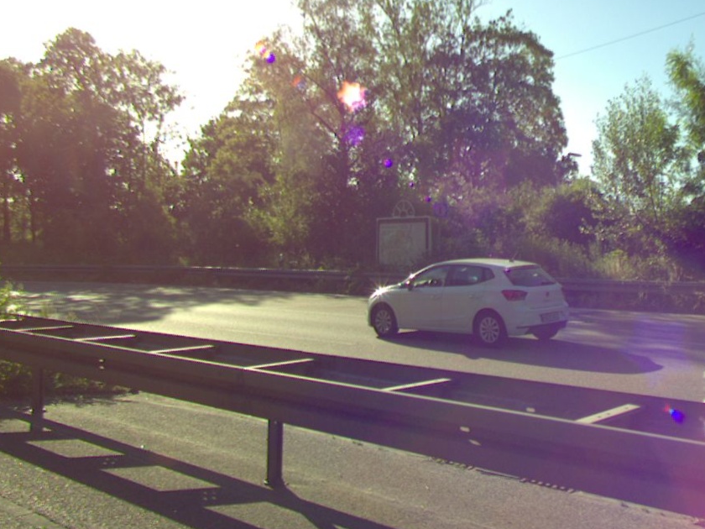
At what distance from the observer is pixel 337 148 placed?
3379 centimetres

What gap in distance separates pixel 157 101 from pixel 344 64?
29213 mm

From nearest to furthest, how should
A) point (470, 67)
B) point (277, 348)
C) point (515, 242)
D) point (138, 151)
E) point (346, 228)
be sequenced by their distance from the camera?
point (277, 348) → point (515, 242) → point (346, 228) → point (470, 67) → point (138, 151)

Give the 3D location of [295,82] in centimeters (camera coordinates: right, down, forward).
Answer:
(-215, -703, 3365)

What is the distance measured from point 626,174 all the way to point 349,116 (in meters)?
15.9

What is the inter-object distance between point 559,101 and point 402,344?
38234 millimetres

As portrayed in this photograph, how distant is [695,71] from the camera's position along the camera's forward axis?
65.5ft

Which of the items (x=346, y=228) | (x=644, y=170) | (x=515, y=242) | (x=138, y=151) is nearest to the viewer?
(x=644, y=170)

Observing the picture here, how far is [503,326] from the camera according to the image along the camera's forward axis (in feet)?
44.6

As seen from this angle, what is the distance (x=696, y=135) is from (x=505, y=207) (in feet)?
30.8

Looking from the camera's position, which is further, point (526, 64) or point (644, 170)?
point (526, 64)

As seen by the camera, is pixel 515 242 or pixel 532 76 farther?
pixel 532 76

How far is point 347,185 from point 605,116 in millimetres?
14134

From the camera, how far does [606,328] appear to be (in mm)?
12201

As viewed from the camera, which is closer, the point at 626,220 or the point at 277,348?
the point at 277,348

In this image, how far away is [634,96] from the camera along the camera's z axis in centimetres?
2276

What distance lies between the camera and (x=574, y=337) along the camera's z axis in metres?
12.6

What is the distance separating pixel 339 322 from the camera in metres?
19.1

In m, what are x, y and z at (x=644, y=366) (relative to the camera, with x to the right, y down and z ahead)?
(4.14, 1.41, 11.48)

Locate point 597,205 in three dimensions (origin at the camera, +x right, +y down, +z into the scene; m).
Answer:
(7.17, -1.66, 23.77)

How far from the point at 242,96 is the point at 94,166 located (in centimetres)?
1434

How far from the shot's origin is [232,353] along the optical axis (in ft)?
47.3

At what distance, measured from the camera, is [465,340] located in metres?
14.3
